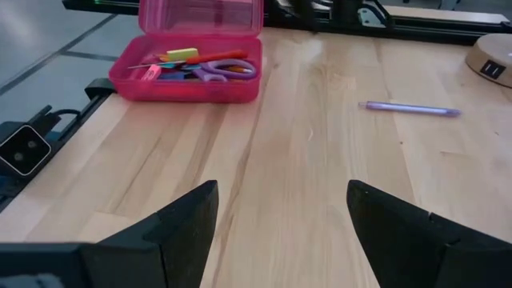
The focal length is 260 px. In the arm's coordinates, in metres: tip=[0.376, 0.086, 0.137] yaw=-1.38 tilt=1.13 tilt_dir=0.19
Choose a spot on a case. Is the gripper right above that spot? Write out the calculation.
Case: pixel (192, 90)
Going straight down, the gripper lands: below the picture
Error right in the picture ≈ -0.101 m
Error up in the picture ≈ 0.243 m
Picture right, in the arm's axes = (cos(yaw), sin(yaw)) = (cos(-1.38), sin(-1.38)) = (0.190, -0.982)
Picture up, in the arm's axes = (-sin(yaw), cos(yaw)) = (0.982, 0.190)
Move = error right · picture right + error up · picture up = -0.101 · (0.190, -0.982) + 0.243 · (0.982, 0.190) = (0.219, 0.145) m
New position = tip + move = (0.376, 0.086) + (0.219, 0.145) = (0.595, 0.231) m
Length of the move = √(0.219² + 0.145²) = 0.263 m
Lined up (within 0.02 m)? 0.263 ≥ 0.02, so no
